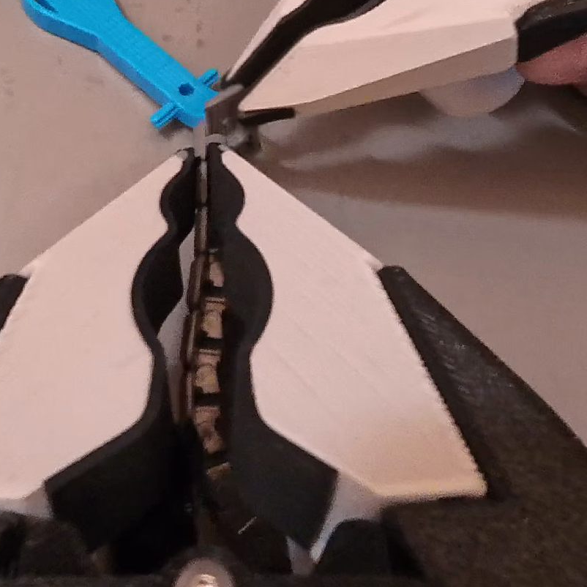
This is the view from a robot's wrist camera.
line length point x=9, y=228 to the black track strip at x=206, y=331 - 6.5 cm
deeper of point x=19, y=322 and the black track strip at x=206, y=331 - the black track strip at x=206, y=331
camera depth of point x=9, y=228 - 15.4 cm
